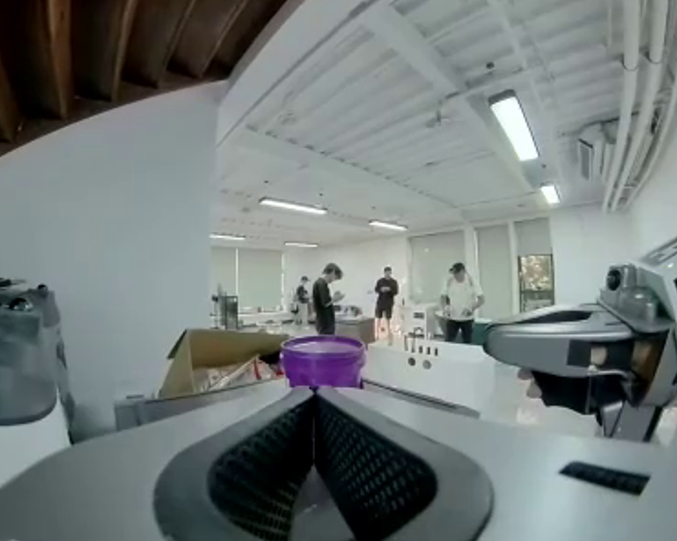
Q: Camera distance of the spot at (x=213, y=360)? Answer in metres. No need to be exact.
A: Approx. 1.11 metres.
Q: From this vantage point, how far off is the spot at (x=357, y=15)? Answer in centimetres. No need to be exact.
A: Approx. 99 centimetres.
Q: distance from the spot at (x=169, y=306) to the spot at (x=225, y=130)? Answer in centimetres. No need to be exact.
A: Approx. 145 centimetres.
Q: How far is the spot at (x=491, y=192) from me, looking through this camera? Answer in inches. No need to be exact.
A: Approx. 164 inches.
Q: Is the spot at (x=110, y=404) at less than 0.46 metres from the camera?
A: No.
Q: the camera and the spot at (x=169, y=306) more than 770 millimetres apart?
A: Yes.
